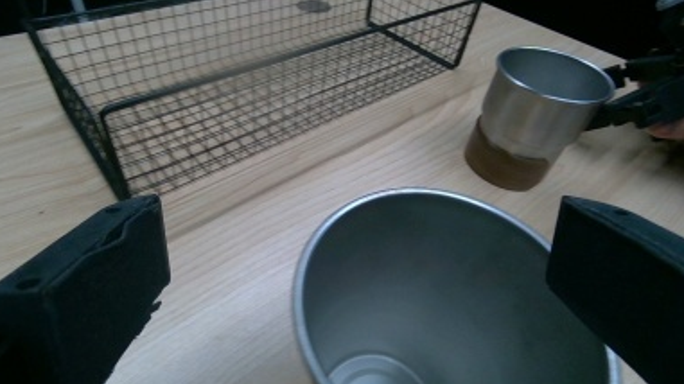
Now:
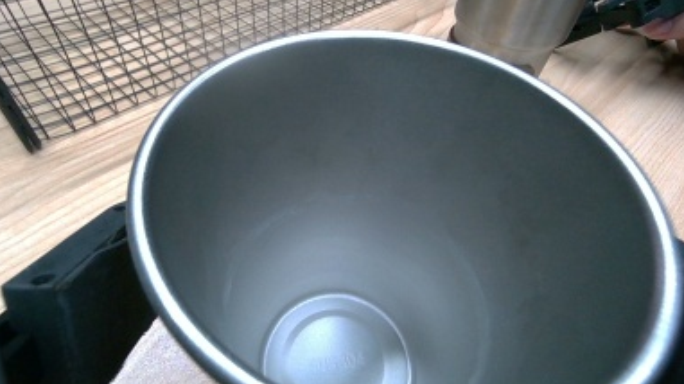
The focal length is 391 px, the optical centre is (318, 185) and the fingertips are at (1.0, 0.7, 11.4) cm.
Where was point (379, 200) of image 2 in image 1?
[422, 292]
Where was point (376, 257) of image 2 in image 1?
[415, 332]
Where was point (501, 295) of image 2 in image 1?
[512, 377]
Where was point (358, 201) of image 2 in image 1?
[406, 291]
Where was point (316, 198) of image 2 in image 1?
[375, 287]
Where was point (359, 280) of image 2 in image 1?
[400, 348]
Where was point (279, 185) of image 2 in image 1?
[353, 281]
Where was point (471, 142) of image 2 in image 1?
[494, 265]
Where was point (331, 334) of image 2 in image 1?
out of view
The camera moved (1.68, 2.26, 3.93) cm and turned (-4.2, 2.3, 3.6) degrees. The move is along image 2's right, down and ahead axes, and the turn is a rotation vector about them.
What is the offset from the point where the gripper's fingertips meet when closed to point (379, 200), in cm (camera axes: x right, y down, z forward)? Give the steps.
Match in image 1: (422, 292)
Lens distortion: small
Without the rotation = (422, 292) rotated by (4.2, -2.3, -3.6) degrees = (409, 255)
Disparity in y = 255 - 200 = 55 px
Pixels from centre = 255 - 185 = 70 px
Depth = (focal length * move down - pixels from centre * move ahead) / disparity = (391 * 2.26 - 70 * 3.93) / 55 = (883.66 - 275.1) / 55 = 608.56 / 55 = 11.1 cm
Right of the camera = (x - centre x) * depth / focal length = (379 - 318) * 11.1 / 391 = 1.7 cm
Down from the camera = (y - centre y) * depth / focal length = (200 - 185) * 11.1 / 391 = 0.4 cm
Offset = (right, down, depth) - fingertips = (1.7, 0.4, 11.1) - (1.0, 0.7, 11.4) = (0.7, -0.3, -0.3) cm
Between the fingers? yes
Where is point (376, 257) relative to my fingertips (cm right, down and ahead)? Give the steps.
Match in image 1: (415, 332)
Lens distortion: small
Without the rotation = (415, 332) rotated by (4.2, -2.3, -3.6) degrees = (404, 293)
Disparity in y = 293 - 257 = 36 px
Pixels from centre = 293 - 185 = 108 px
Depth = (focal length * move down - pixels from centre * move ahead) / disparity = (391 * 2.26 - 108 * 3.93) / 36 = (883.66 - 424.44) / 36 = 459.22 / 36 = 12.8 cm
Right of the camera = (x - centre x) * depth / focal length = (376 - 318) * 12.8 / 391 = 1.9 cm
Down from the camera = (y - centre y) * depth / focal length = (257 - 185) * 12.8 / 391 = 2.4 cm
Offset = (right, down, depth) - fingertips = (1.9, 2.4, 12.8) - (1.0, 0.7, 11.4) = (0.9, 1.7, 1.4) cm
Between the fingers? no
